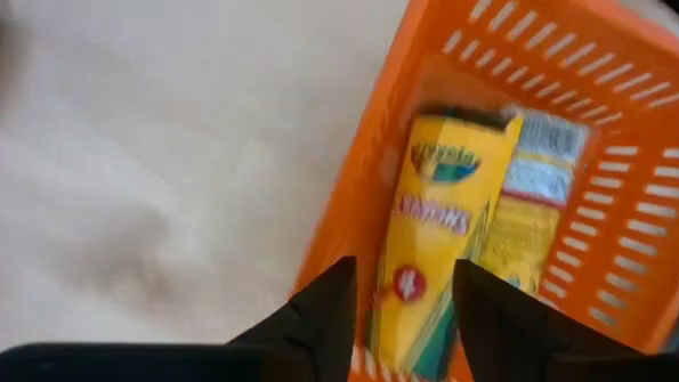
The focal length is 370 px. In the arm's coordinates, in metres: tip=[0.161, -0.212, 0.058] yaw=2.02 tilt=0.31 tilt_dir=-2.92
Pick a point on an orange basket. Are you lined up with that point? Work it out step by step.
Orange basket: at (548, 137)
Going straight down, the gripper lands at: (384, 253)
Gap right in the picture ≈ 0.074 m
Gap up in the picture ≈ 0.050 m
Picture right, in the arm's axes = (cos(yaw), sin(yaw)) = (cos(2.02), sin(2.02)) = (-0.434, 0.901)
Picture up, in the arm's axes = (-sin(yaw), cos(yaw)) = (-0.901, -0.434)
Move = gap right × picture right + gap up × picture up = 0.074 × (-0.434, 0.901) + 0.050 × (-0.901, -0.434) = (-0.077, 0.045) m
New position = tip + move = (0.161, -0.212) + (-0.077, 0.045) = (0.084, -0.167) m
Distance to move = √((-0.077)² + 0.045²) = 0.089 m
Lined up (within 0.02 m)? 0.089 ≥ 0.02, so no
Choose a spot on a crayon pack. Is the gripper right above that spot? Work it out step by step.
Crayon pack: at (439, 229)
Going straight down, the gripper lands at: (384, 253)
Gap right in the picture ≈ 0.020 m
Gap up in the picture ≈ 0.010 m
Picture right, in the arm's axes = (cos(yaw), sin(yaw)) = (cos(2.02), sin(2.02)) = (-0.434, 0.901)
Picture up, in the arm's axes = (-sin(yaw), cos(yaw)) = (-0.901, -0.434)
Move = gap right × picture right + gap up × picture up = 0.020 × (-0.434, 0.901) + 0.010 × (-0.901, -0.434) = (-0.018, 0.014) m
New position = tip + move = (0.161, -0.212) + (-0.018, 0.014) = (0.143, -0.198) m
Distance to move = √((-0.018)² + 0.014²) = 0.023 m
Lined up (within 0.02 m)? 0.023 ≥ 0.02, so no
